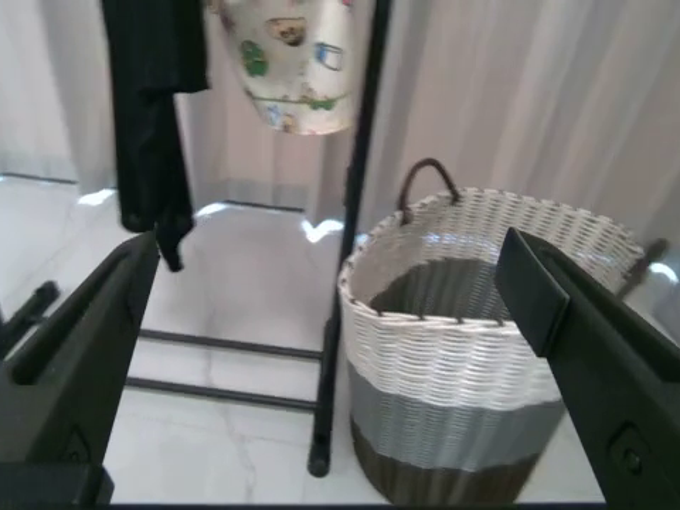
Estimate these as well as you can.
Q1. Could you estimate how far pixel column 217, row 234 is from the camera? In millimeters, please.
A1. Maybe 1392 millimeters.

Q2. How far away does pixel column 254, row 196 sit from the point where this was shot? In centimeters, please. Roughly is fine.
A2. Its depth is about 156 centimeters.

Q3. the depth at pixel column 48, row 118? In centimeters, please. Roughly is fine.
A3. Roughly 145 centimeters.

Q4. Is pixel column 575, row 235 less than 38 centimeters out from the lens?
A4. no

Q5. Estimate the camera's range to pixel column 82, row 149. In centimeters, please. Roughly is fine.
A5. Maybe 144 centimeters.

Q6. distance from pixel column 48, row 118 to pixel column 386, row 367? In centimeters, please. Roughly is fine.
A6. The distance is about 149 centimeters.

